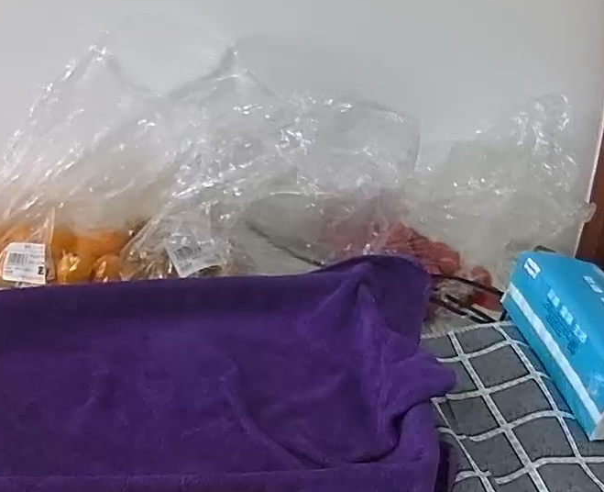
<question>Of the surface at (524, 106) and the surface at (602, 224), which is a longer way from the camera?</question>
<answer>surface at (602, 224)</answer>
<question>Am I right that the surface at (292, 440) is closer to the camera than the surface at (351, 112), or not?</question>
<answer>Yep</answer>
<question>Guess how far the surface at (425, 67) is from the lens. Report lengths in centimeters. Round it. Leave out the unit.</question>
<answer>57</answer>
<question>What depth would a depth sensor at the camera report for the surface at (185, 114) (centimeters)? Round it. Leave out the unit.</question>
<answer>51</answer>
